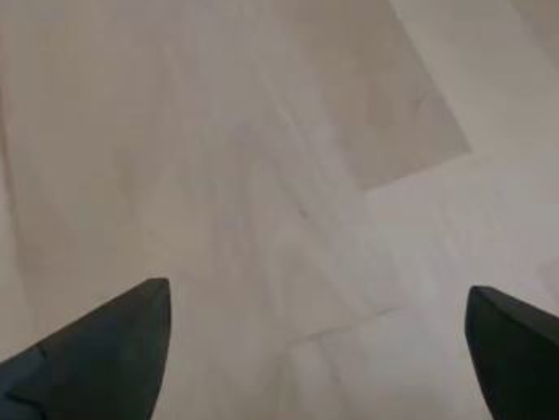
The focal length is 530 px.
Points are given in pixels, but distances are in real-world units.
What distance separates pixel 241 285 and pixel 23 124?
0.437 ft

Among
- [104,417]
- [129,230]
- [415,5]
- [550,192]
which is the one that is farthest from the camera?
[415,5]

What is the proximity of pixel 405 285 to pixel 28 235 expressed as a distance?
0.156m

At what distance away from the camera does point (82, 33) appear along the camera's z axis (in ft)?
0.855

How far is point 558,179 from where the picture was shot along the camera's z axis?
0.196 m

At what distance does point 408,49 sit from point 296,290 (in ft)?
0.378

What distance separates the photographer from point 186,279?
204mm

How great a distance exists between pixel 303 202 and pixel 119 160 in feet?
0.274

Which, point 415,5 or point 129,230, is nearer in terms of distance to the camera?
point 129,230

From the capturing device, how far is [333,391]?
7.07 inches

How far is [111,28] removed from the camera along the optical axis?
0.259 metres

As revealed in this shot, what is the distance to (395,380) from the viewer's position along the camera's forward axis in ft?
0.584

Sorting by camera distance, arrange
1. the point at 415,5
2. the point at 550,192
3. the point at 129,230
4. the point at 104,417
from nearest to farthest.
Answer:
the point at 104,417
the point at 550,192
the point at 129,230
the point at 415,5

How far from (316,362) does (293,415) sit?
0.064 feet

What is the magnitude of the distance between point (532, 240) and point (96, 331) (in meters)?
0.163

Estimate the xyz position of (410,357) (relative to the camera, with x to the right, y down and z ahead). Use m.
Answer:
(0.045, 0.050, 0.180)

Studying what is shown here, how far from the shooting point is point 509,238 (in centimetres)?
19.1

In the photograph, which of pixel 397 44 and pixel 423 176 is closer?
pixel 423 176

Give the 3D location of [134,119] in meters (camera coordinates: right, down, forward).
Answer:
(-0.065, -0.040, 0.236)

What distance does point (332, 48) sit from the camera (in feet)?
0.769

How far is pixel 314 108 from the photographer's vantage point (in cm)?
22.4

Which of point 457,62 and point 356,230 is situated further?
point 457,62

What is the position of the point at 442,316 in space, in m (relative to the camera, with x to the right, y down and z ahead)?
(0.057, 0.037, 0.184)
